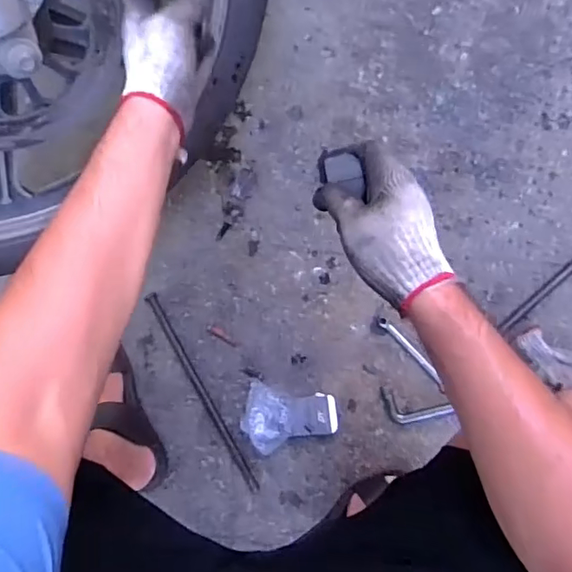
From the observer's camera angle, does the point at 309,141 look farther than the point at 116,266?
Yes

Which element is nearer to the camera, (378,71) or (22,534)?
(22,534)

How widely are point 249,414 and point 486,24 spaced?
2.104 ft

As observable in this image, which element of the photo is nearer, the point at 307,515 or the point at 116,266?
the point at 116,266

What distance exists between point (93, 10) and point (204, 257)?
0.393 metres

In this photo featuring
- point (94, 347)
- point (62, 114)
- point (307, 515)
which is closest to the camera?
point (94, 347)

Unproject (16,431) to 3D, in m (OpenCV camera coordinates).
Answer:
(-0.152, 0.082, 0.291)

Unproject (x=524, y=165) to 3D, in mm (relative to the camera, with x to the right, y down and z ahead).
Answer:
(334, -168, 720)

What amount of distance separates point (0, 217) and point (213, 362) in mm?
365

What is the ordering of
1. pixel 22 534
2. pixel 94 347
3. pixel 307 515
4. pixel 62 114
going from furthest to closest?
1. pixel 307 515
2. pixel 62 114
3. pixel 94 347
4. pixel 22 534

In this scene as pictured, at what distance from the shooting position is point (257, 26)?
0.611m

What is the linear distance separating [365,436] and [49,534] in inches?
22.40

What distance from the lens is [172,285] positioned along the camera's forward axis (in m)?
0.802

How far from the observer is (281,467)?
796 mm

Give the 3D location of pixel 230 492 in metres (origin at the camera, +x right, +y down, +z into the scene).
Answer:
(-0.087, 0.327, 0.815)

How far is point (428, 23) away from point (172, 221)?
46.8 centimetres

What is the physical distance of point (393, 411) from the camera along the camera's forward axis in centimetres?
75.4

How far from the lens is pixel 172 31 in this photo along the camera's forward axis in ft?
1.319

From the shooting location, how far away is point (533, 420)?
0.340 meters

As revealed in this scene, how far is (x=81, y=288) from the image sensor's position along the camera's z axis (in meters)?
0.335

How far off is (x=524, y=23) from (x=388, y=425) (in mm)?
598

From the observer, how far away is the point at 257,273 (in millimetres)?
784

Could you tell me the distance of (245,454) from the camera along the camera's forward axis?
803 millimetres
